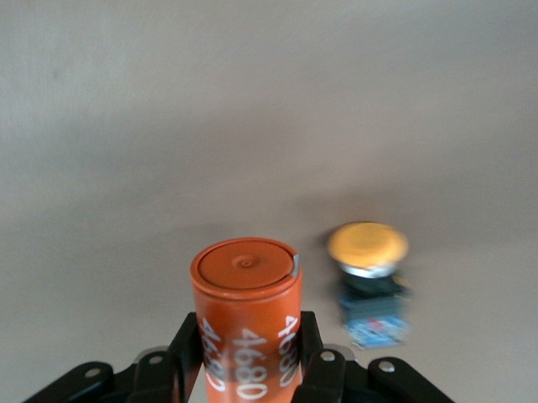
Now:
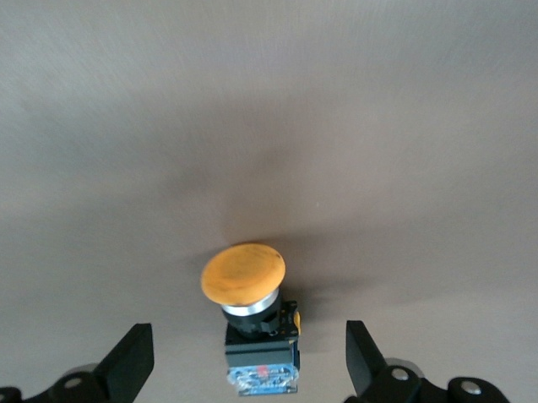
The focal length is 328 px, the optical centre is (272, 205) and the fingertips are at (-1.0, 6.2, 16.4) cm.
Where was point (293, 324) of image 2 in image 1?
[395, 283]
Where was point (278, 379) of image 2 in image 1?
[387, 331]
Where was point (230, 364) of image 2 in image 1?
[350, 318]
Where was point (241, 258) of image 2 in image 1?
[362, 232]
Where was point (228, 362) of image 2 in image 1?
[348, 315]
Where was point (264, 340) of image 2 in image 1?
[378, 297]
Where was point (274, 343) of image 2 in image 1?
[385, 299]
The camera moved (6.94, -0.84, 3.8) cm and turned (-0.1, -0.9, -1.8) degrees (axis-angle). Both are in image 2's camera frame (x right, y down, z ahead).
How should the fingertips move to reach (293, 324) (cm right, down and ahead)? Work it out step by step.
Match in image 1: (395, 283)
Lens distortion: small
Corrected for the turn = (395, 283) rotated by (0.1, 0.9, 1.8) degrees = (398, 287)
Shift in x = 398 - 293 = 105 px
Pixels from centre = 398 - 272 = 126 px
Depth = (focal length × move right - pixels from centre × move ahead) / shift = (328 × 6.94 - 126 × 3.8) / 105 = (2276.32 - 478.8) / 105 = 1797.52 / 105 = 17.1 cm
Right of the camera = (x - centre x) × depth / focal length = (293 - 272) × 17.1 / 328 = 1.1 cm
Down from the camera = (y - centre y) × depth / focal length = (324 - 205) × 17.1 / 328 = 6.2 cm
From the fingertips = (right, down, depth) - fingertips = (1.1, 6.2, 17.1) - (-1.0, 6.2, 16.4) = (2.1, 0.0, 0.7) cm
Between the fingers? maybe
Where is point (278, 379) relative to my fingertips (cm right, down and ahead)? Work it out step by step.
Match in image 1: (387, 331)
Lens distortion: small
Corrected for the turn = (387, 331) rotated by (0.1, 0.9, 1.8) degrees = (389, 335)
Shift in x = 389 - 278 = 111 px
Pixels from centre = 389 - 272 = 117 px
Depth = (focal length × move right - pixels from centre × move ahead) / shift = (328 × 6.94 - 117 × 3.8) / 111 = (2276.32 - 444.6) / 111 = 1831.72 / 111 = 16.5 cm
Right of the camera = (x - centre x) × depth / focal length = (278 - 272) × 16.5 / 328 = 0.3 cm
Down from the camera = (y - centre y) × depth / focal length = (379 - 205) × 16.5 / 328 = 8.8 cm
From the fingertips = (right, down, depth) - fingertips = (0.3, 8.8, 16.5) - (-1.0, 6.2, 16.4) = (1.3, 2.6, 0.1) cm
Between the fingers? no
